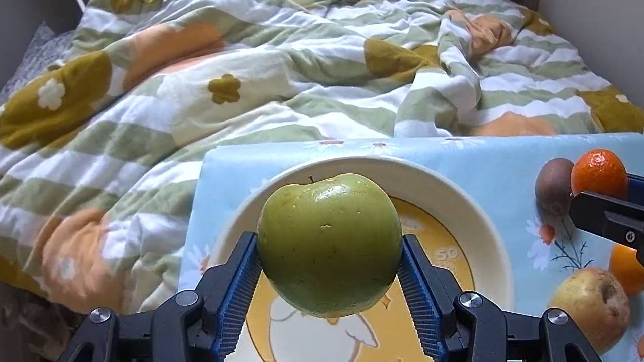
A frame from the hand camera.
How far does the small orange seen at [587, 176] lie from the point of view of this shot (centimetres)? About 11.2 cm.
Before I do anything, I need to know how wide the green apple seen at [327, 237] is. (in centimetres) About 5.0 cm.
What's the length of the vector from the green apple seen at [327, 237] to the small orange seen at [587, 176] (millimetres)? About 129 mm.
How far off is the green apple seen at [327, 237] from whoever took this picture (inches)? About 3.7 in.
